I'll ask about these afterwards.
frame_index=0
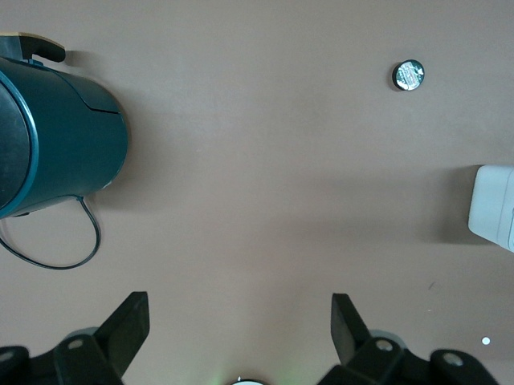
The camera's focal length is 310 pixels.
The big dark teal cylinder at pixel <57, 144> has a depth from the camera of 40.1 cm.
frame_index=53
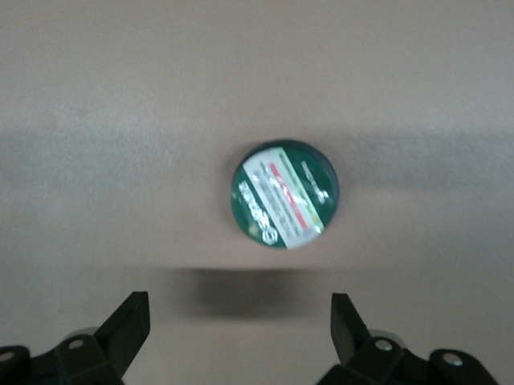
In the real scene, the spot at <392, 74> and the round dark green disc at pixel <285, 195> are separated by 8.2 cm, point to point.
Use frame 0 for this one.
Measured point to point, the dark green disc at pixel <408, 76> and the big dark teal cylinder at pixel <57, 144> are 58.7 cm apart.
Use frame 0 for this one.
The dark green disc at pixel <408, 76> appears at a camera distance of 57.3 cm.
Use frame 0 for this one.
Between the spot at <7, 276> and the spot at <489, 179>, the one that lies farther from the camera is the spot at <7, 276>.
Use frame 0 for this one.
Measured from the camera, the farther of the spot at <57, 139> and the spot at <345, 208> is the spot at <345, 208>.
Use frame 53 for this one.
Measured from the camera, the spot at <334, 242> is 16.9 cm away.
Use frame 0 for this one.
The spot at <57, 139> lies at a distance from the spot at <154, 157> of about 22.5 cm.
